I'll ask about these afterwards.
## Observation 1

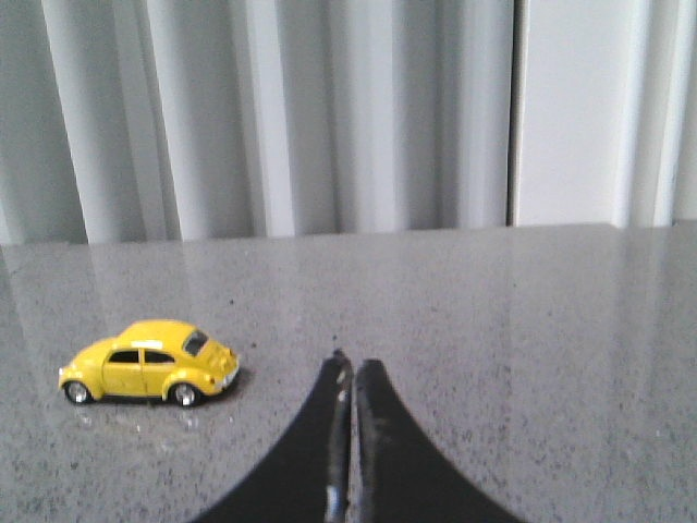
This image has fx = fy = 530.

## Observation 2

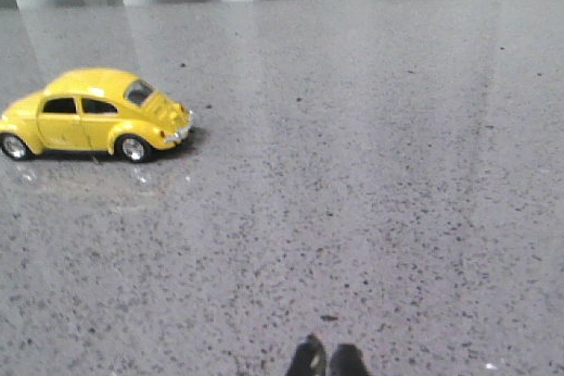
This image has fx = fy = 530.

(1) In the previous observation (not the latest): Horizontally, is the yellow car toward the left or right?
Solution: left
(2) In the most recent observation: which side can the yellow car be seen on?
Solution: left
